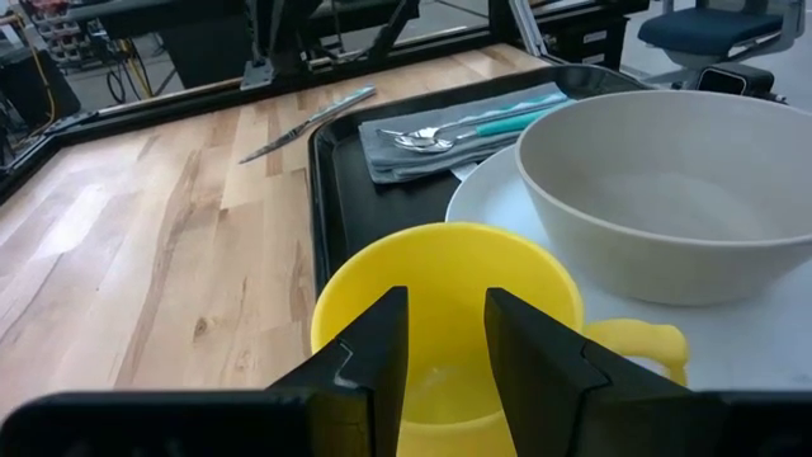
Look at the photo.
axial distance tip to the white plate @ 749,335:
8.0 centimetres.
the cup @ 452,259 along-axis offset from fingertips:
7.1 centimetres.
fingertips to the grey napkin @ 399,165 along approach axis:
29.1 centimetres.
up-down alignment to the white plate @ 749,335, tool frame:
Down by 6.4 centimetres.
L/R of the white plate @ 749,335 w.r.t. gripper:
Right.
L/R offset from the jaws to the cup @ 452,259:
Right by 0.8 centimetres.
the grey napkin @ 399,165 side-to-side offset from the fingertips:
Left by 2.1 centimetres.
